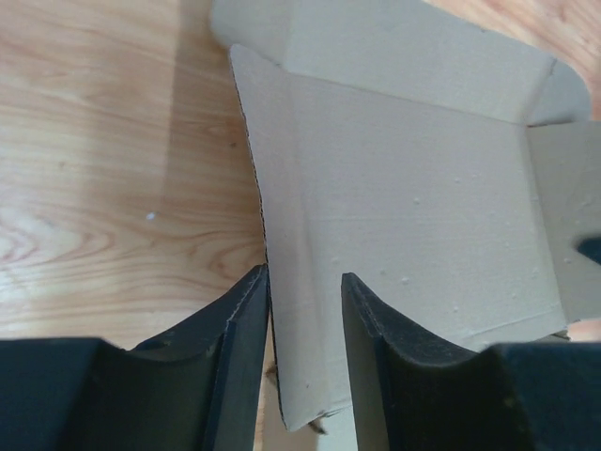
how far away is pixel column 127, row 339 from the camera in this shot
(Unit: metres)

That's 0.181 meters.

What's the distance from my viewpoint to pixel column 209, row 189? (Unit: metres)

I'd say 0.192 meters.

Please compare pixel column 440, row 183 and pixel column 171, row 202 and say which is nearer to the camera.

Pretty sure it's pixel column 171, row 202.

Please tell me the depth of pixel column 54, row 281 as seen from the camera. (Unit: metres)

Depth: 0.161 meters.

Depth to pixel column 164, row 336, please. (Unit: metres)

Somewhere near 0.077 meters.

